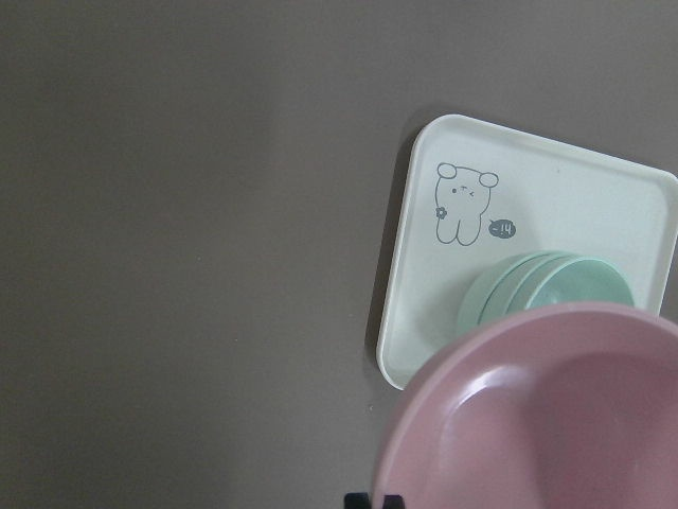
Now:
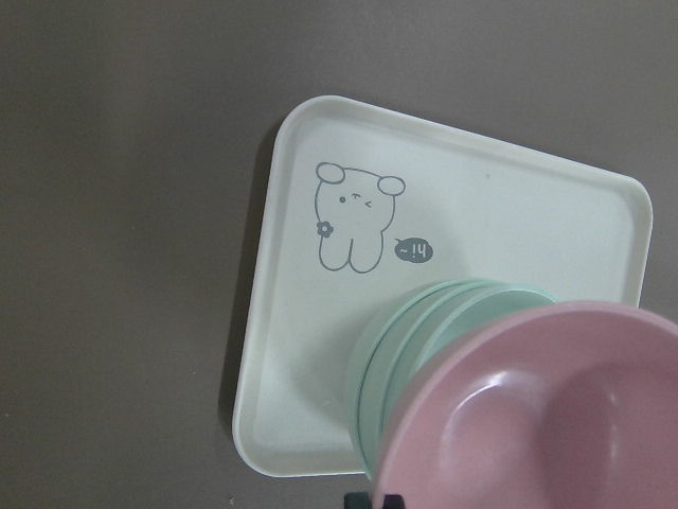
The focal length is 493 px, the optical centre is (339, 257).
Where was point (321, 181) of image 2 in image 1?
[440, 177]
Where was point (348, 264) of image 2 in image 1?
[455, 239]
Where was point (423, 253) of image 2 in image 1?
[508, 231]
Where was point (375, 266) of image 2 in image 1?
[474, 241]
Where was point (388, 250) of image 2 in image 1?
[484, 229]
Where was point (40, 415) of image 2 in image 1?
[255, 341]
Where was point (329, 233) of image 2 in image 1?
[444, 216]
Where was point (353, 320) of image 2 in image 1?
[457, 280]
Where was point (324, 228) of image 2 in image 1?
[441, 212]
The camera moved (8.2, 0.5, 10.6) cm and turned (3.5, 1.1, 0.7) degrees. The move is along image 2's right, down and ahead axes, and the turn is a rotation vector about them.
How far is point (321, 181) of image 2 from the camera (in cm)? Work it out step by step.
In image 1: (440, 177)
Lens distortion: small
With the camera's turn undone = (440, 177) rotated by (-3.5, -1.1, -0.7) degrees = (429, 207)
Shift in x = 429 - 321 = 108 px
Pixels from centre = 429 - 339 = 90 px
Depth = (focal length × move right - pixels from centre × move ahead) / shift = (493 × 8.2 - 90 × 10.6) / 108 = (4042.6 - 954) / 108 = 3088.6 / 108 = 28.6 cm
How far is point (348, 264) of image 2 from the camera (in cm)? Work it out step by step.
In image 1: (455, 239)
Lens distortion: small
With the camera's turn undone = (455, 239) rotated by (-3.5, -1.1, -0.7) degrees = (445, 268)
Shift in x = 445 - 348 = 97 px
Pixels from centre = 445 - 339 = 106 px
Depth = (focal length × move right - pixels from centre × move ahead) / shift = (493 × 8.2 - 106 × 10.6) / 97 = (4042.6 - 1123.6) / 97 = 2919 / 97 = 30.1 cm
